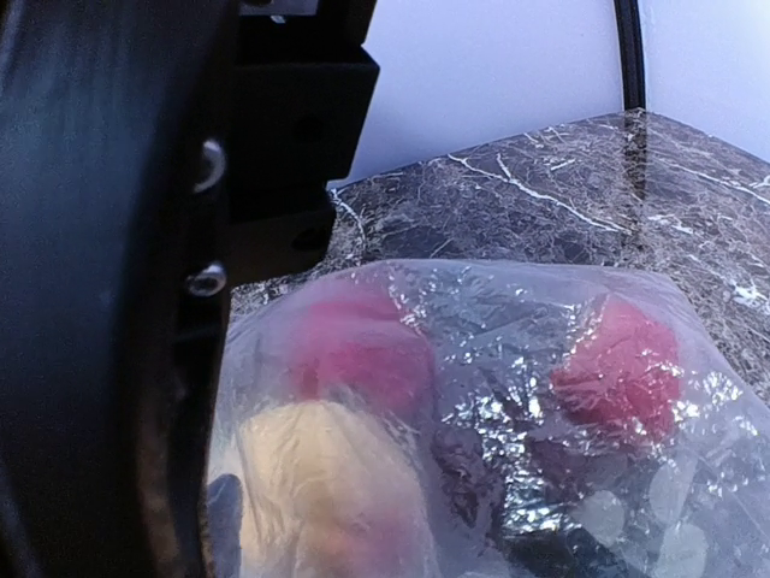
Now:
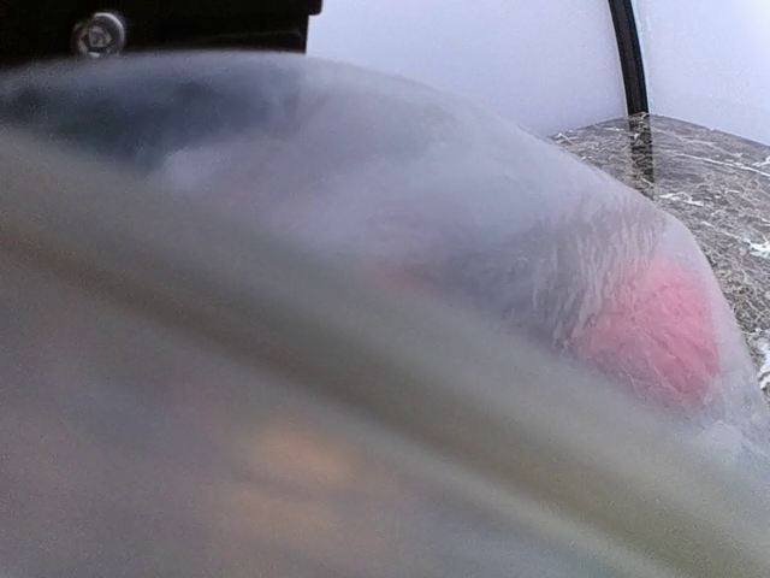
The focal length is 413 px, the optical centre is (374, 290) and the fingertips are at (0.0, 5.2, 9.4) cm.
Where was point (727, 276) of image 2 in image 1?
[706, 325]
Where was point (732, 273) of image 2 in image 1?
[711, 323]
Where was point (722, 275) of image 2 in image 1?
[701, 323]
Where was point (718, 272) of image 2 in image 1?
[698, 319]
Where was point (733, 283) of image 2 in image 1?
[710, 335]
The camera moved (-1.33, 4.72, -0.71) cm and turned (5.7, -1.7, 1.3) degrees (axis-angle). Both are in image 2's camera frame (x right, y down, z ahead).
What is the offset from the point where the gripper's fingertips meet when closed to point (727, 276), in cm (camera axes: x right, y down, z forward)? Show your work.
Same point in image 1: (706, 325)
Lens distortion: too large to triangulate
Depth ≈ 20.2 cm
Right of the camera ≈ 23.2 cm
Down from the camera ≈ -0.9 cm
Offset = (right, down, depth) − fingertips = (23.2, -0.9, 20.2) − (0.0, 5.2, 9.4) = (23.2, -6.1, 10.8) cm
Between the fingers? no
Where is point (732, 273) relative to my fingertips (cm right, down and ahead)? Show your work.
Same point in image 1: (711, 323)
Lens distortion: too large to triangulate
Depth ≈ 20.2 cm
Right of the camera ≈ 23.8 cm
Down from the camera ≈ -1.1 cm
Offset = (right, down, depth) − fingertips = (23.8, -1.1, 20.2) − (0.0, 5.2, 9.4) = (23.8, -6.3, 10.8) cm
Between the fingers? no
